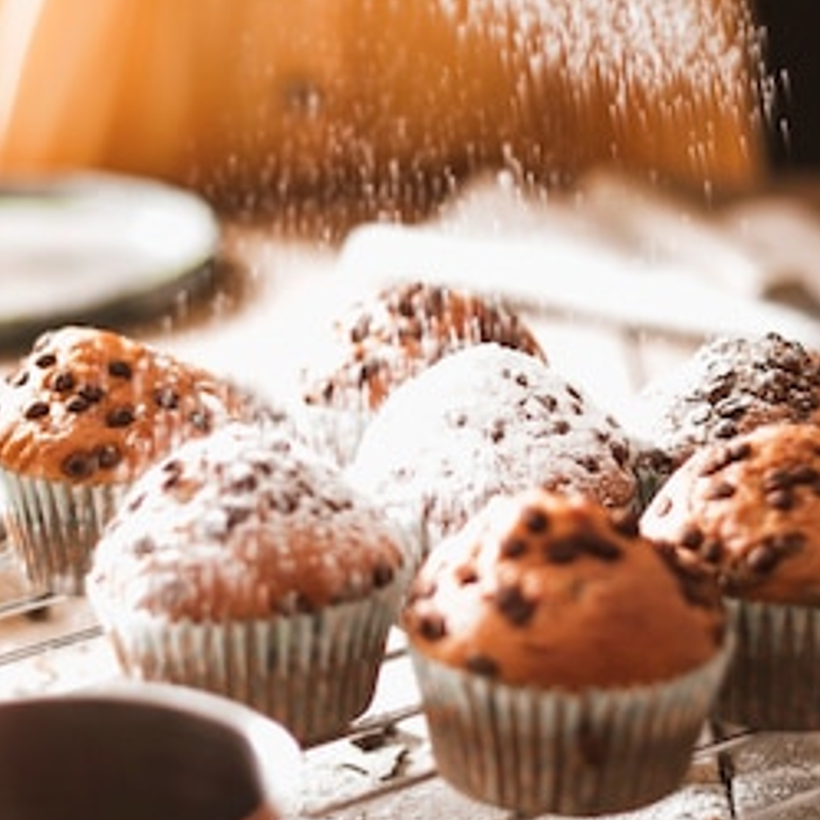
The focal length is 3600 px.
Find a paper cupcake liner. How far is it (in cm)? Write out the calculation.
Position in the image: (564, 739)
Endpoints: (429, 736), (696, 739)
Apparent size = √((696 - 429)² + (739 - 736)²) = 267 px
True size ≈ 5.7 cm
Depth = focal length · true size / apparent size = 3600 · 5.7 / 267 = 76.9 cm
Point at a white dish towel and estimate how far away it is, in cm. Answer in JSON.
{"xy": [709, 274], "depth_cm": 116.4}
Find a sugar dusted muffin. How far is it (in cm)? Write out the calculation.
Position in the image: (251, 577)
Endpoints: (126, 498), (380, 660)
Apparent size = √((380 - 126)² + (660 - 498)²) = 301 px
True size ≈ 6.8 cm
Depth = focal length · true size / apparent size = 3600 · 6.8 / 301 = 81.3 cm
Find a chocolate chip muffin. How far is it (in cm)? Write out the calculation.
Position in the image: (561, 656)
Endpoints: (479, 512), (650, 801)
Apparent size = √((650 - 479)² + (801 - 512)²) = 336 px
True size ≈ 7.2 cm
Depth = focal length · true size / apparent size = 3600 · 7.2 / 336 = 77.1 cm
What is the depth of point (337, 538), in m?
0.819
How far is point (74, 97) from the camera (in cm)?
128.0
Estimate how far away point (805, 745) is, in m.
0.856
